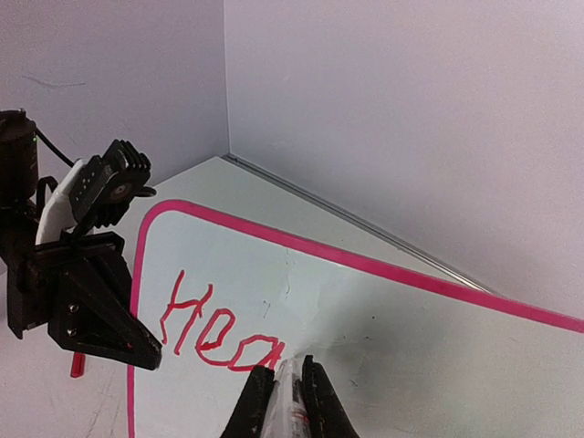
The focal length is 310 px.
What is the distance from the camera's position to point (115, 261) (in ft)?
0.641

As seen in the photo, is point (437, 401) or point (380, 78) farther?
point (380, 78)

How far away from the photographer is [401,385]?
0.391 feet

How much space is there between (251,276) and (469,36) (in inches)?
16.34

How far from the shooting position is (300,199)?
1.996ft

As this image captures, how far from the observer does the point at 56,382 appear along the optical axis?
0.285 metres

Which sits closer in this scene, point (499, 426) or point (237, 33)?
point (499, 426)

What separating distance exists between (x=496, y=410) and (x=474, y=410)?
0.039ft

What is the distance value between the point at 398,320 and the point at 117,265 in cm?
17.9

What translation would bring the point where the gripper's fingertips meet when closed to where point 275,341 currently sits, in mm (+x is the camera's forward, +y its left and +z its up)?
(42, 7, -4)

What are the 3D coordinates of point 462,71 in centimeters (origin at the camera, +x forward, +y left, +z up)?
(35.2, -24.3, 20.3)

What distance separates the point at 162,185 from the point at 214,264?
546 mm

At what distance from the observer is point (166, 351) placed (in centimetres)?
16.0

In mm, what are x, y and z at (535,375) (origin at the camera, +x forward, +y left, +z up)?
(99, -113, -71)

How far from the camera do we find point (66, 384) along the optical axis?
286mm

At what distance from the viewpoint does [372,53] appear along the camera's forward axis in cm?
43.0

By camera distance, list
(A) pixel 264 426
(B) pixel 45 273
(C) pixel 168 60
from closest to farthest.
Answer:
(A) pixel 264 426
(B) pixel 45 273
(C) pixel 168 60

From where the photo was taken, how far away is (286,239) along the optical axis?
0.130m

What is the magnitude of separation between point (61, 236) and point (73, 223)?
0.043 feet

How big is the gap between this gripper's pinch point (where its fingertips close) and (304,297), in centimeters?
4.0

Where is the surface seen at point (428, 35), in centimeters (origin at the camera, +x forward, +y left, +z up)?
(35.8, -20.1, 25.8)

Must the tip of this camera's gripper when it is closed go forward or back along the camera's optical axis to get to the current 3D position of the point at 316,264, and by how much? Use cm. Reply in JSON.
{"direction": "forward", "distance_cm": 3.3}

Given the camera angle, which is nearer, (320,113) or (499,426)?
(499,426)

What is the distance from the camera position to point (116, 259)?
7.78 inches

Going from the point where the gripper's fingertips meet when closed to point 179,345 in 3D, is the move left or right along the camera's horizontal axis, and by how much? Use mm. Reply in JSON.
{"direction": "left", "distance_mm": 60}

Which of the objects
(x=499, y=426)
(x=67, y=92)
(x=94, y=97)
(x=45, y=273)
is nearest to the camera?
(x=499, y=426)

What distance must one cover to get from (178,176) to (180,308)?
55.8 centimetres
